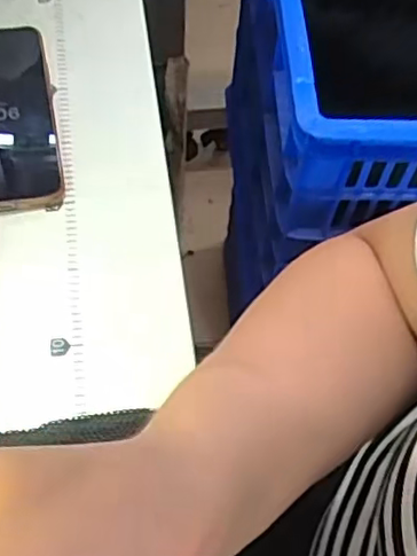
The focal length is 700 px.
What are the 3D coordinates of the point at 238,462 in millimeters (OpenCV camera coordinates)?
(9, 56, 216)

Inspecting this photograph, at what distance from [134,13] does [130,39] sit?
0.028m

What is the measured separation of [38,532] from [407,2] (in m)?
0.808

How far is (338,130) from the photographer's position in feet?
1.794

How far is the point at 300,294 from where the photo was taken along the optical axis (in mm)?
334

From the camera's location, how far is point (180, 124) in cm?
108.0

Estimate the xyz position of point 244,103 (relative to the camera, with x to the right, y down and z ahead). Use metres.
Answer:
(0.045, -0.225, 0.900)

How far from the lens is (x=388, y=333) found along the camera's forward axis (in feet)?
1.034

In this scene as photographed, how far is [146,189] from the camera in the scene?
463 mm

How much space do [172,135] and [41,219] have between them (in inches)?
26.13

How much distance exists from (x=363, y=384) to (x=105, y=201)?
22.0 centimetres

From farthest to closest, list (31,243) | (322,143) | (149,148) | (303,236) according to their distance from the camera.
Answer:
1. (303,236)
2. (322,143)
3. (149,148)
4. (31,243)

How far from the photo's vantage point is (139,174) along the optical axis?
465mm

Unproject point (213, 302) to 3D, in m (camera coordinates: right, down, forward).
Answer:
(0.008, 0.044, 1.292)

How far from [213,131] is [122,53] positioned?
2.849 feet

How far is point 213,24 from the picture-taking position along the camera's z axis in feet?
5.546

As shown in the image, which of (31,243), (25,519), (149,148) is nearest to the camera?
(25,519)

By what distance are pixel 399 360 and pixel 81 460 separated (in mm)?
173

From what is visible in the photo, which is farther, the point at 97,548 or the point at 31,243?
the point at 31,243

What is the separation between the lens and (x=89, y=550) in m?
0.164

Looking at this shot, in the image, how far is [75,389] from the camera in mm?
377

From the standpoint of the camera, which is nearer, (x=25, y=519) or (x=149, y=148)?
(x=25, y=519)
